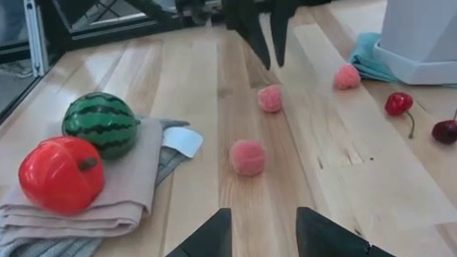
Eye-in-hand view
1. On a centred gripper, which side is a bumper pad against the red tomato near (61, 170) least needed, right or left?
right
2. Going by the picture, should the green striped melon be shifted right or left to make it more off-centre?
left
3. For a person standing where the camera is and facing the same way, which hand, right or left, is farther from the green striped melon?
right
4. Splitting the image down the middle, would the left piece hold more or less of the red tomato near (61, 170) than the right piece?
more
